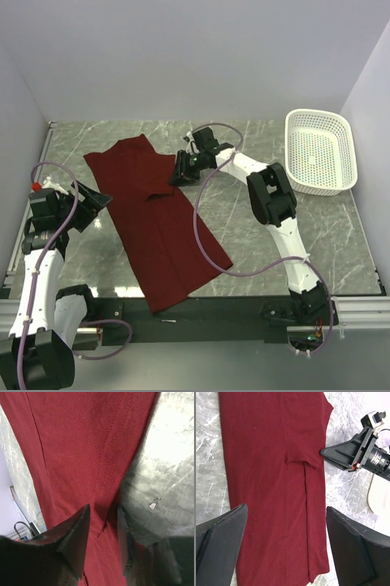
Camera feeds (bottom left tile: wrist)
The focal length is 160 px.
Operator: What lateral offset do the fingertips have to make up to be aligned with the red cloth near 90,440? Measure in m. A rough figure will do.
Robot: 0.01 m to the left, more or less.
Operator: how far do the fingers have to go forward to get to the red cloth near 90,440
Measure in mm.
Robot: 39 mm more.
